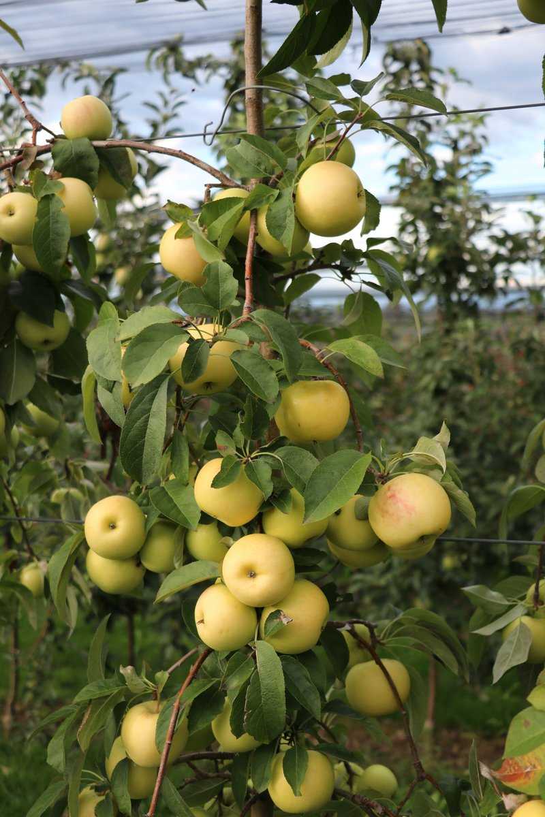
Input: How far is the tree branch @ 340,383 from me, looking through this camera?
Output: 137.5 cm.
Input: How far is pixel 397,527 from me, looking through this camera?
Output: 129.4 cm.
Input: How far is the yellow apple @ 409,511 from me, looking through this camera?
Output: 128.6 cm.
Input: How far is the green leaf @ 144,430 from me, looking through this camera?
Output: 129.0 cm.
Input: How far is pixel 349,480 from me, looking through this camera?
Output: 125.3 cm.
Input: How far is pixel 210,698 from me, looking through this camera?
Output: 136.9 cm.
